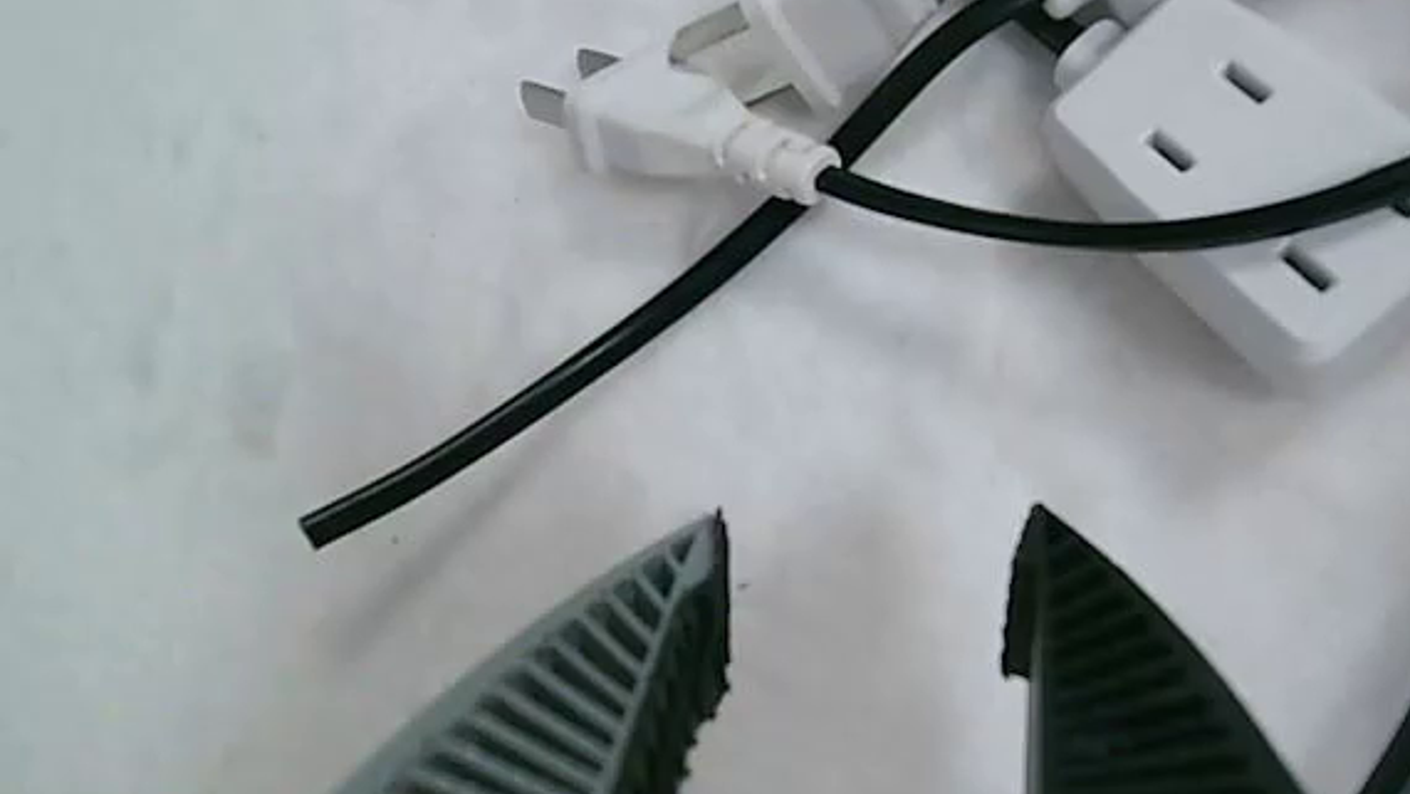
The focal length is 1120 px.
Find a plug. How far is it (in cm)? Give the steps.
Position in the image: (646, 117)
Endpoints: (671, 176), (687, 70)
Apparent size = √((687 − 671)² + (176 − 70)²) = 107 px
True size ≈ 1.4 cm
Distance from the camera = focal length × true size ÷ apparent size = 1120 × 1.4 ÷ 107 = 14.7 cm
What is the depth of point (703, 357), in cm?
15.5
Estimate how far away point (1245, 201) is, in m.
0.122
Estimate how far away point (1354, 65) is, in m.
0.137
